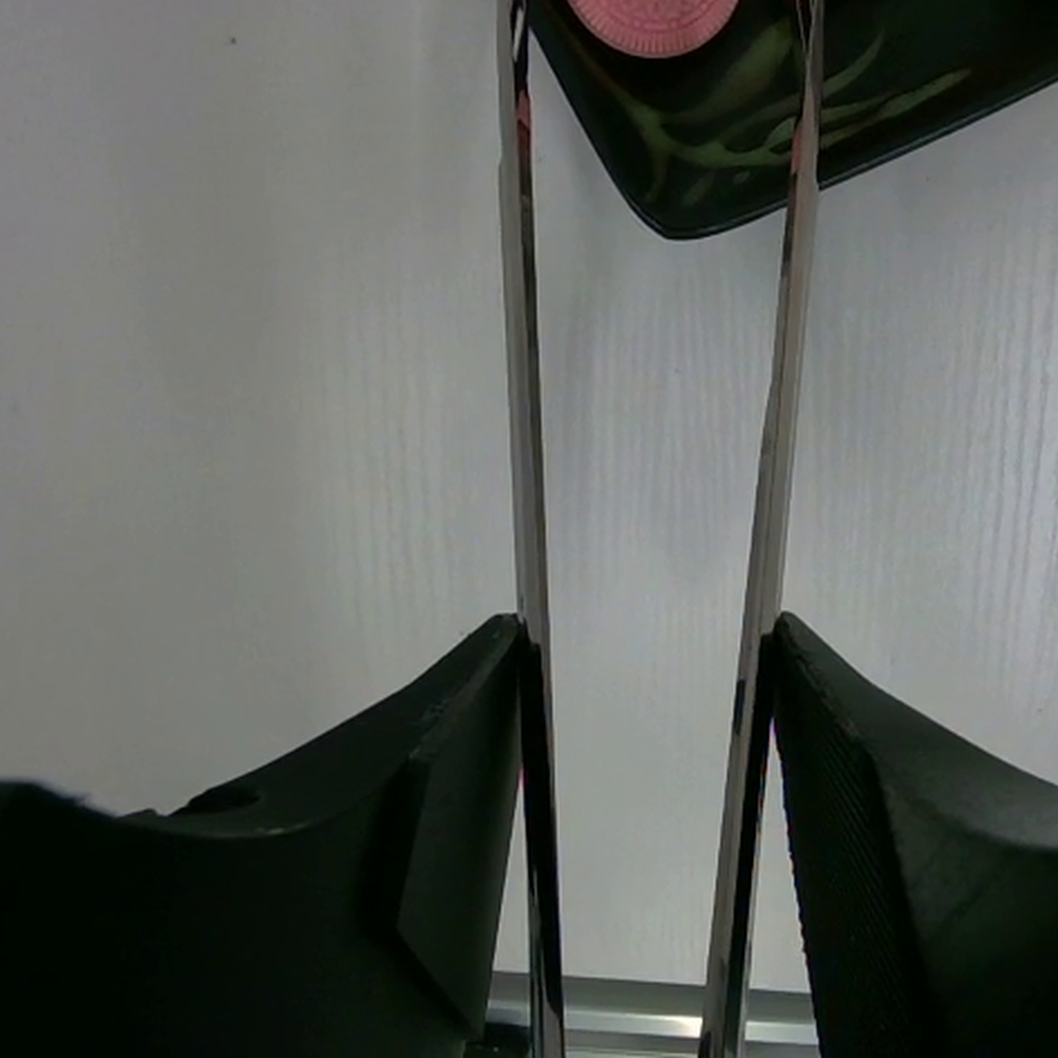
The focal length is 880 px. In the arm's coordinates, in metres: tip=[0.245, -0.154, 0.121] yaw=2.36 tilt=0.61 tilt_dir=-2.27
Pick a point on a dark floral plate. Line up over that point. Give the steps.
Dark floral plate: at (687, 130)
Going straight down, the gripper lands at: (670, 491)
Offset right in the picture ≈ 0.006 m
Offset up in the picture ≈ 0.093 m
Picture right, in the arm's axes = (cos(yaw), sin(yaw)) = (cos(2.36), sin(2.36)) = (-0.710, 0.704)
Picture up, in the arm's axes = (-sin(yaw), cos(yaw)) = (-0.704, -0.710)
Move = offset right · picture right + offset up · picture up = 0.006 · (-0.710, 0.704) + 0.093 · (-0.704, -0.710) = (-0.070, -0.062) m
Target = tip + move = (0.245, -0.154) + (-0.070, -0.062) = (0.175, -0.216) m
Length of the move = √((-0.070)² + (-0.062)²) = 0.094 m
Lined up before the move (within 0.02 m)? 0.094 ≥ 0.02, so no
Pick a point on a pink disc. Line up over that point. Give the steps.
Pink disc: at (643, 19)
Going straight down, the gripper lands at: (670, 491)
Offset right in the picture ≈ -0.004 m
Offset up in the picture ≈ 0.117 m
Picture right, in the arm's axes = (cos(yaw), sin(yaw)) = (cos(2.36), sin(2.36)) = (-0.710, 0.704)
Picture up, in the arm's axes = (-sin(yaw), cos(yaw)) = (-0.704, -0.710)
Move = offset right · picture right + offset up · picture up = -0.004 · (-0.710, 0.704) + 0.117 · (-0.704, -0.710) = (-0.080, -0.086) m
Target = tip + move = (0.245, -0.154) + (-0.080, -0.086) = (0.165, -0.240) m
Length of the move = √((-0.080)² + (-0.086)²) = 0.117 m
Lined up before the move (within 0.02 m)? 0.117 ≥ 0.02, so no
